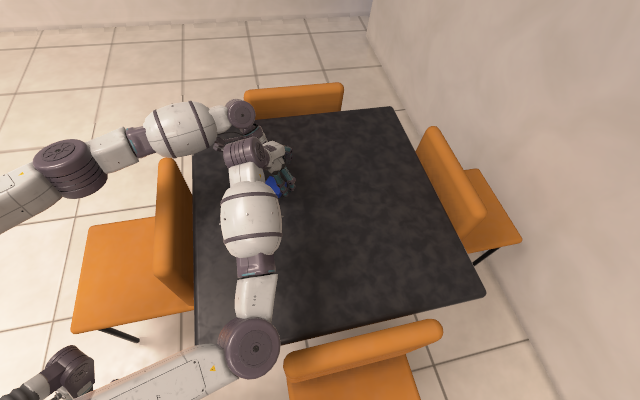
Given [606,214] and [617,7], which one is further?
[606,214]

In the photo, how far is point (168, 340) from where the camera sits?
1.516 metres

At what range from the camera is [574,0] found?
1.174 metres

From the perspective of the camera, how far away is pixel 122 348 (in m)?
1.483

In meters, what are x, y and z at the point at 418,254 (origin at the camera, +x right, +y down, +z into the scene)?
(0.329, 0.182, 1.030)

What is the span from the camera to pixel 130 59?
2657 mm

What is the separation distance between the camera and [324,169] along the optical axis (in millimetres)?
1196

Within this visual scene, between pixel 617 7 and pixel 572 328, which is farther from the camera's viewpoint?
pixel 572 328

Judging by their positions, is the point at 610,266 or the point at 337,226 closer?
the point at 337,226

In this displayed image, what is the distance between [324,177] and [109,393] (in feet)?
2.818

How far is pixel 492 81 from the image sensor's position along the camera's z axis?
1.621 meters

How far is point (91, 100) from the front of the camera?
92.87 inches

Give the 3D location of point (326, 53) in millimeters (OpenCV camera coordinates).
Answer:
(61, -1383, 2916)

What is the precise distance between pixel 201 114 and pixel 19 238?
1.705 meters

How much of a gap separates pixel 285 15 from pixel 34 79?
223.7cm

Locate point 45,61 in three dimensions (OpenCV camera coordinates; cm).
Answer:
(-227.7, -114.9, 256.2)

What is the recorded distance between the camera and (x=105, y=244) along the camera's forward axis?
1.259 m

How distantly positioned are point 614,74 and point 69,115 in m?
3.104

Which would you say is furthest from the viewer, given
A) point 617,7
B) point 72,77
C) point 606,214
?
point 72,77

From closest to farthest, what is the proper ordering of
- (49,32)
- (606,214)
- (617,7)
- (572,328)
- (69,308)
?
(617,7) < (606,214) < (572,328) < (69,308) < (49,32)

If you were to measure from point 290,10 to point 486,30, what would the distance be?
85.68 inches

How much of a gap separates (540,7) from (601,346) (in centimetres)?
143.7

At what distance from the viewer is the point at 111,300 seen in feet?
3.758
